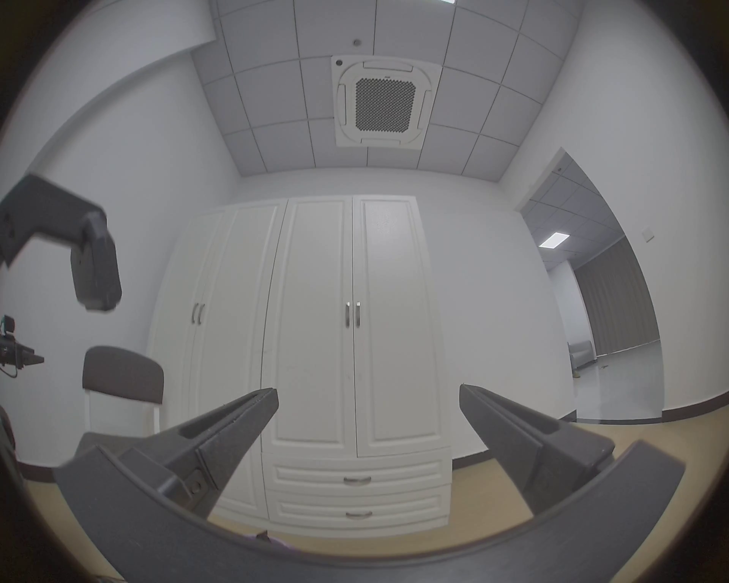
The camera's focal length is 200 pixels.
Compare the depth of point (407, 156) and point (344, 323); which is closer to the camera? point (344, 323)
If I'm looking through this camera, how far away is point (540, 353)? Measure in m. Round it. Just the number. 1.3
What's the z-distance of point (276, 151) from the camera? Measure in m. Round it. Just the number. 1.8
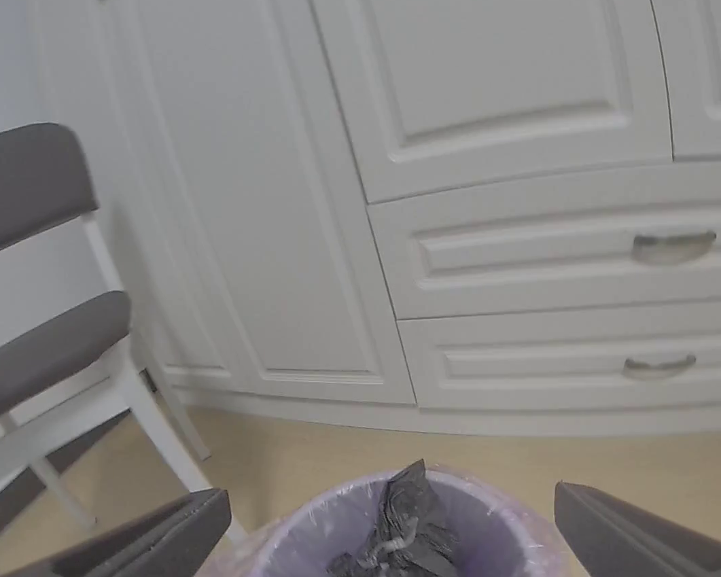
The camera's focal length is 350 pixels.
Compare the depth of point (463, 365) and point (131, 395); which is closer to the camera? point (131, 395)
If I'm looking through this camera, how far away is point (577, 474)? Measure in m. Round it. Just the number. 0.5
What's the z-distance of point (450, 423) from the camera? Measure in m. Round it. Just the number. 0.6
